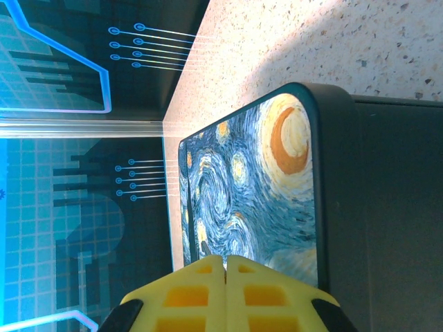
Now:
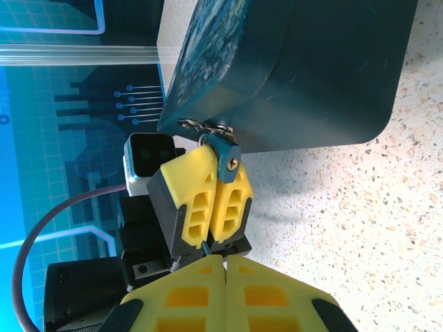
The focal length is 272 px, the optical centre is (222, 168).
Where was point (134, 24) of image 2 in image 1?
[141, 107]
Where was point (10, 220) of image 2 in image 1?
out of view
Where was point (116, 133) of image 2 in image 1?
[113, 209]
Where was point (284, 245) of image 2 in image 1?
out of view
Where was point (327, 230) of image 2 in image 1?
out of view
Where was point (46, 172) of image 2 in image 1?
[34, 251]
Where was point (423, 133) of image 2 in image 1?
out of view
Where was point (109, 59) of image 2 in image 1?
[113, 133]
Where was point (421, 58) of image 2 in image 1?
out of view
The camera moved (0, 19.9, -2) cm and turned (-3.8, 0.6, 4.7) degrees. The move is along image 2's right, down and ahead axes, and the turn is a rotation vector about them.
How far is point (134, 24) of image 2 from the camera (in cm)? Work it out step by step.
Match in image 1: (141, 107)
Lens distortion: small
Corrected for the turn = (141, 107) rotated by (3.8, -0.6, -4.7) degrees = (131, 95)
Parallax in y = 95 - 24 = 71 px
Pixels from centre = 95 - 168 = -73 px
Depth = (focal length * move down - pixels from centre * move ahead) / parallax = (272 * 19.9 - (-73) * (-2)) / 71 = (5412.8 - 146) / 71 = 5266.8 / 71 = 74.2 cm
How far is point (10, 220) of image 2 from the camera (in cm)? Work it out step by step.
Match in image 1: out of view, so can't triangulate
Depth by eye ≈ 68.1 cm
